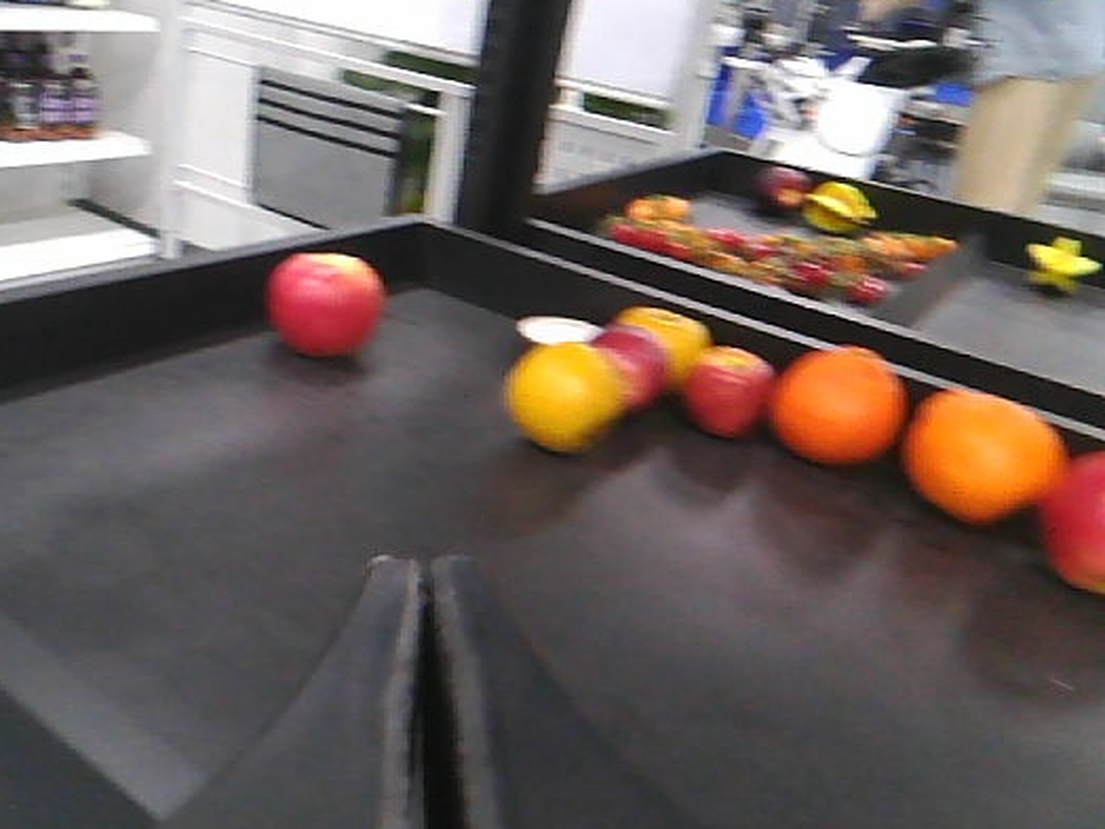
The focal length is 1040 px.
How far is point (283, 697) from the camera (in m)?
0.514
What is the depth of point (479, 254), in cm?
108.8
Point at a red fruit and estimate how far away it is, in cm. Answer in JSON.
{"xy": [1080, 519], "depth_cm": 69.4}
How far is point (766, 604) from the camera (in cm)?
65.3
